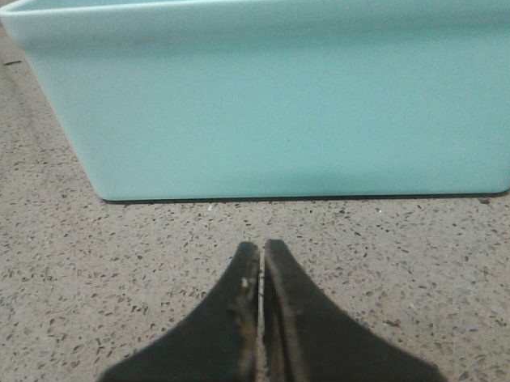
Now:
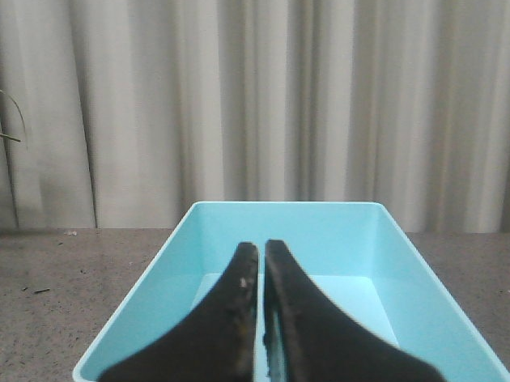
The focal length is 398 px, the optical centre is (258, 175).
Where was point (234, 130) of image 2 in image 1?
out of view
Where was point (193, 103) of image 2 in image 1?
out of view
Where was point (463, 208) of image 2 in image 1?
out of view
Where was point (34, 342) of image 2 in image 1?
[5, 98]
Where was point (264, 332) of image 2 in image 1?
moved
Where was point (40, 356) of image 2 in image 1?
[12, 107]
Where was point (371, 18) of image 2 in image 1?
out of view
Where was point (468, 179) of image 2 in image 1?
out of view
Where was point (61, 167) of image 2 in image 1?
out of view
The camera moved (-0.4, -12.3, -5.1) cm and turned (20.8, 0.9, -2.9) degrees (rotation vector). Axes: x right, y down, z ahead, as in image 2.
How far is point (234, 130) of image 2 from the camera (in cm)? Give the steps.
Same point in image 1: out of view, so can't triangulate
Depth: about 69.0 cm
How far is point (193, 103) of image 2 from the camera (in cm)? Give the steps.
Same point in image 1: out of view, so can't triangulate
Depth: about 68.5 cm
